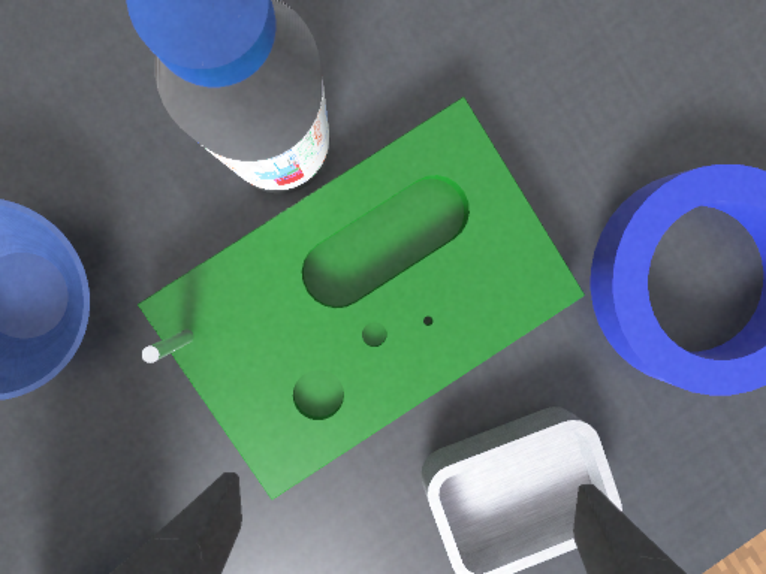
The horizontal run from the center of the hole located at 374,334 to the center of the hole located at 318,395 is 0.038 m.
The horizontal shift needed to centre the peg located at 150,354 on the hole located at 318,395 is 0.065 m.
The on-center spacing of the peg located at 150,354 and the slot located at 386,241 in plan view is 0.100 m.
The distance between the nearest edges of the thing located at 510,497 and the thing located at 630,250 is 0.039 m.
